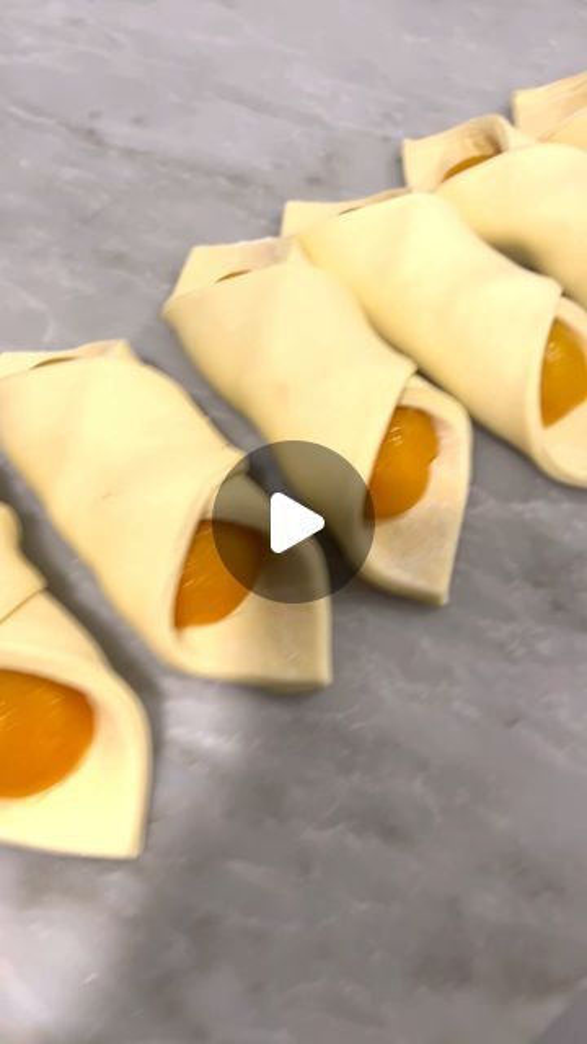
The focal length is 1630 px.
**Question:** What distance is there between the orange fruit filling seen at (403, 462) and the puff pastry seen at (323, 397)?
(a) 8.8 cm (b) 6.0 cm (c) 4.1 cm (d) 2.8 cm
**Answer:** (d) 2.8 cm

